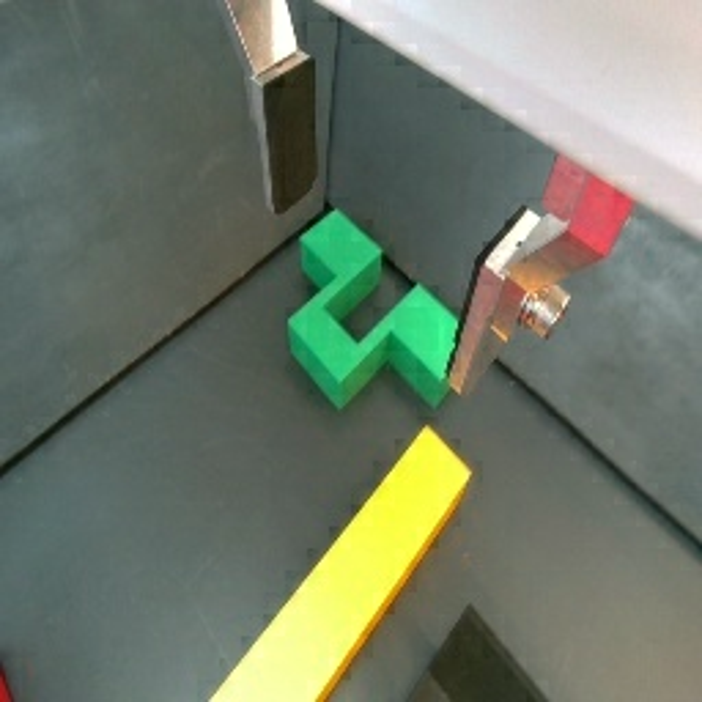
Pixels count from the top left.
Any idea how far the spot at (143, 651) is from the spot at (678, 196) (m)? Just the number.
0.300

Let me know the depth of the bar at (357, 590). Give it in m. Just the number.
0.240

what depth is the spot at (678, 196) at
Give it in m. Just the number.
0.055

distance from camera to the spot at (116, 61) (m)? Just the number.
0.310

